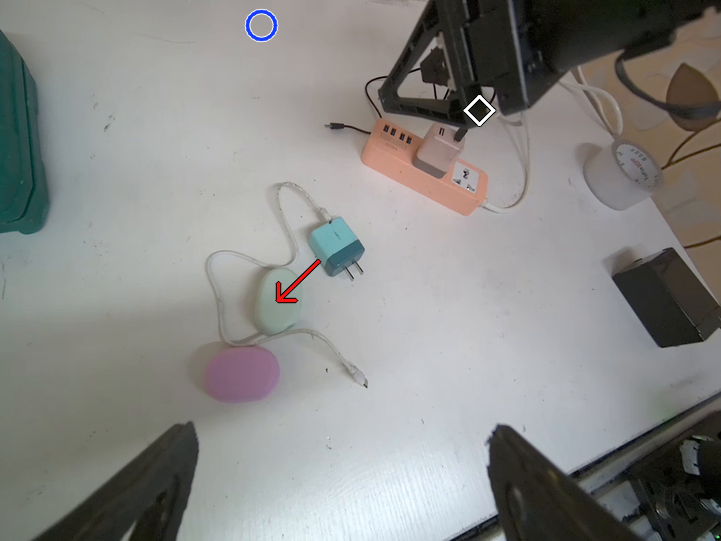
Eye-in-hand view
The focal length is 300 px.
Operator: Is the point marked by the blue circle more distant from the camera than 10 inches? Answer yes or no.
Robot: yes
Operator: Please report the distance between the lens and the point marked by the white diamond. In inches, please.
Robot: approx. 8.5 inches
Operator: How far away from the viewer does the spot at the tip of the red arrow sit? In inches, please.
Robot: approx. 10.3 inches
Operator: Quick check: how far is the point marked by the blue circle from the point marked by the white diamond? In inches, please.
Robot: approx. 14.6 inches
